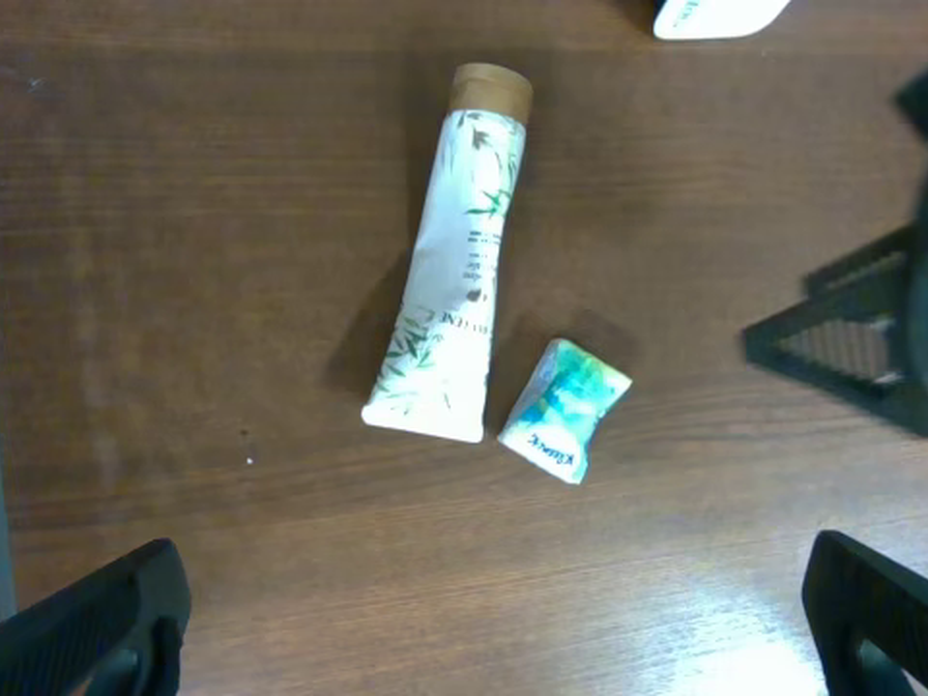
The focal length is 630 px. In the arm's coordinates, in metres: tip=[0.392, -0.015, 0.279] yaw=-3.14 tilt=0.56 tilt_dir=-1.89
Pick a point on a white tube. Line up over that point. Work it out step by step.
White tube: pixel (428, 399)
Where the gripper would land: (404, 440)
Error right in the picture ≈ 0.011 m
Error up in the picture ≈ 0.025 m
Picture right, in the arm's axes = (cos(yaw), sin(yaw)) = (cos(-3.14), sin(-3.14)) = (-1.000, -0.002)
Picture up, in the arm's axes = (-sin(yaw), cos(yaw)) = (0.002, -1.000)
Move = error right · picture right + error up · picture up = 0.011 · (-1.000, -0.002) + 0.025 · (0.002, -1.000) = (-0.011, -0.025) m
New position = tip + move = (0.392, -0.015) + (-0.011, -0.025) = (0.381, -0.040) m
Distance to move = √((-0.011)² + (-0.025)²) = 0.027 m
Lined up before the move (within 0.02 m)? 0.027 ≥ 0.02, so no
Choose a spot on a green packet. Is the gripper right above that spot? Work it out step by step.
Green packet: pixel (573, 389)
Where the gripper would land: (404, 440)
Error right in the picture ≈ 0.094 m
Error up in the picture ≈ 0.031 m
Picture right, in the arm's axes = (cos(yaw), sin(yaw)) = (cos(-3.14), sin(-3.14)) = (-1.000, -0.002)
Picture up, in the arm's axes = (-sin(yaw), cos(yaw)) = (0.002, -1.000)
Move = error right · picture right + error up · picture up = 0.094 · (-1.000, -0.002) + 0.031 · (0.002, -1.000) = (-0.094, -0.031) m
New position = tip + move = (0.392, -0.015) + (-0.094, -0.031) = (0.298, -0.046) m
Distance to move = √((-0.094)² + (-0.031)²) = 0.099 m
Lined up (within 0.02 m)? 0.099 ≥ 0.02, so no
